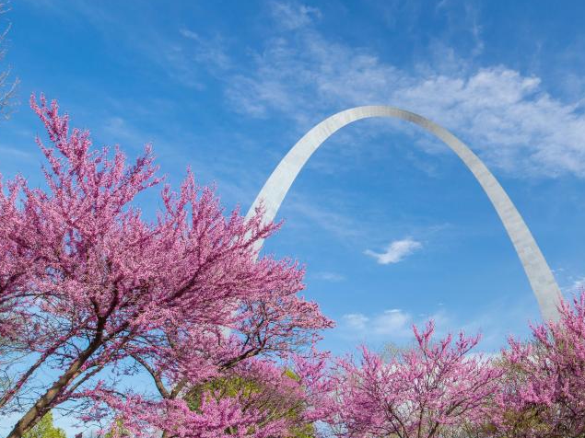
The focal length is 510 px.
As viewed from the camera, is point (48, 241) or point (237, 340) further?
point (237, 340)

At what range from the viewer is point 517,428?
38.9ft

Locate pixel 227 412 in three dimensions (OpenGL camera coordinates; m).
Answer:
(-1.04, -3.13, -8.22)

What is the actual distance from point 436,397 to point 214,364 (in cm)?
749

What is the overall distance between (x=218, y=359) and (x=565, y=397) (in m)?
8.15

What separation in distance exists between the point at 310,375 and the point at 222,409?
1147 cm

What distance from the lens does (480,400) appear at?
1493cm

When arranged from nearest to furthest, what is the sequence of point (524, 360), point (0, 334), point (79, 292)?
point (79, 292), point (0, 334), point (524, 360)

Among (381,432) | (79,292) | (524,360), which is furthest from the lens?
(381,432)

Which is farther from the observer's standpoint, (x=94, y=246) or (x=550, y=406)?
(x=550, y=406)

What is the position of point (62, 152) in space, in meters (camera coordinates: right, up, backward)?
(-3.42, 0.99, -7.86)

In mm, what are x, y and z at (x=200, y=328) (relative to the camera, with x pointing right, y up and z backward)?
(-1694, -2037, -9539)

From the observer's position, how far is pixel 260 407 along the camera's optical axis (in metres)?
18.7

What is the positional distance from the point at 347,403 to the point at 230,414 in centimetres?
881

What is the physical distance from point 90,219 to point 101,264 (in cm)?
74

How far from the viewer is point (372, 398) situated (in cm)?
1510

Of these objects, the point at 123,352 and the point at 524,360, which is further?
the point at 524,360

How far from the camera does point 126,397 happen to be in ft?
27.0

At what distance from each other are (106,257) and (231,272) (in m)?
1.93

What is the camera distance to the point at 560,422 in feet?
34.3

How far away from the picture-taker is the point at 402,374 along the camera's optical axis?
14.9 meters

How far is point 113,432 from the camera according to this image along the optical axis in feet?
27.6

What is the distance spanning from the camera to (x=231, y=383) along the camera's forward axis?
2158 centimetres
